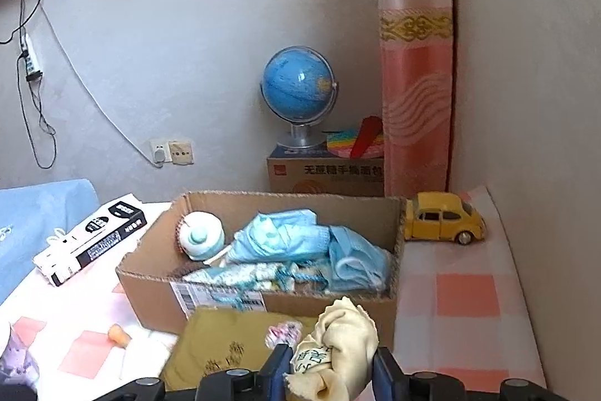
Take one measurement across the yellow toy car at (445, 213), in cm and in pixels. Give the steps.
Actual span: about 5.0 cm
Edge pixels: (443, 240), (448, 193)
Span in pixels = sqrt((448 - 443)^2 + (240 - 193)^2) = 47 px
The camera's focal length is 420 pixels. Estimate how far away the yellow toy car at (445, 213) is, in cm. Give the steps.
Depth = focal length * actual span / span in pixels = 420 * 5.0 / 47 = 44.7 cm
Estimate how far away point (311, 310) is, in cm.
27.8
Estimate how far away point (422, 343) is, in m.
0.32
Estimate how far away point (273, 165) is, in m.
1.11
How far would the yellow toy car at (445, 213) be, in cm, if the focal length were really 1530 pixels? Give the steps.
Depth = focal length * actual span / span in pixels = 1530 * 5.0 / 47 = 162.8 cm
